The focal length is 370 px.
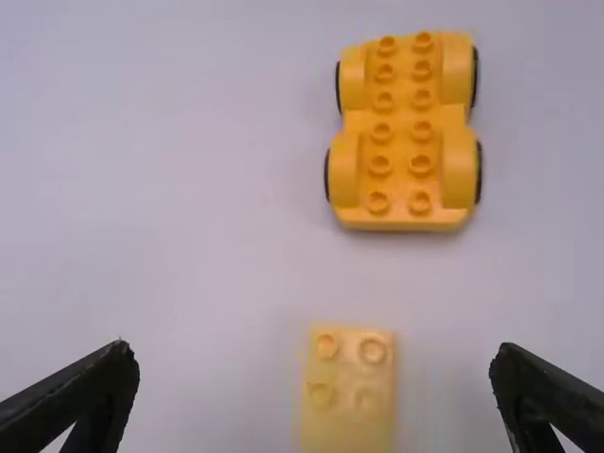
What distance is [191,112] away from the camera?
0.220 meters

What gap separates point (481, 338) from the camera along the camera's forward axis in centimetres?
13.8

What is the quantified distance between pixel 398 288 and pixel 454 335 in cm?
2.8

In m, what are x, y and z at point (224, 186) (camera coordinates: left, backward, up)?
(0.045, -0.194, 0.023)

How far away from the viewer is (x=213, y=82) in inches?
8.79

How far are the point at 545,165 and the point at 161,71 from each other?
228 millimetres

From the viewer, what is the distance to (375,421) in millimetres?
120

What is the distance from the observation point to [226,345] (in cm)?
16.4

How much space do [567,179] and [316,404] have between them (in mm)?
133

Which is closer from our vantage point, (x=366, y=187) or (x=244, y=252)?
(x=366, y=187)

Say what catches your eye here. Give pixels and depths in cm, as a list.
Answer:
- pale-yellow block (348, 401): 12.3 cm

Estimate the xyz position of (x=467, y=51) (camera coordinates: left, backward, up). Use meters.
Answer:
(-0.064, -0.147, 0.072)

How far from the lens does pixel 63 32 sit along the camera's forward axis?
11.39 inches

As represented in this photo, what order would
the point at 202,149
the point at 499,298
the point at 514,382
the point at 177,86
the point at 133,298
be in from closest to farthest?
the point at 514,382 < the point at 499,298 < the point at 133,298 < the point at 202,149 < the point at 177,86

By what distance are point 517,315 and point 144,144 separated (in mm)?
213

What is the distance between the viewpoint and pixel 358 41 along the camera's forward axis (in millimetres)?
204

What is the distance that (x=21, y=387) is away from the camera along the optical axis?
7.28 inches

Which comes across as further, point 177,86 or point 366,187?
point 177,86
